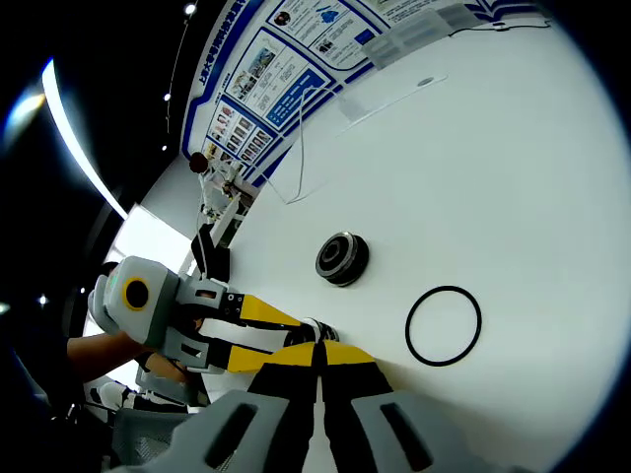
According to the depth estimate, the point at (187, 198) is three hundred fifty-six centimetres from the camera.
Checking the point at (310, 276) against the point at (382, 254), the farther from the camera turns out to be the point at (310, 276).
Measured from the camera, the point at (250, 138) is two hundred sixty-five centimetres away.
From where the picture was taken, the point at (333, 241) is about seventeen centimetres away.
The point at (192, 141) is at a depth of two hundred ninety-six centimetres.
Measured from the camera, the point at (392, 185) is nineteen centimetres away.
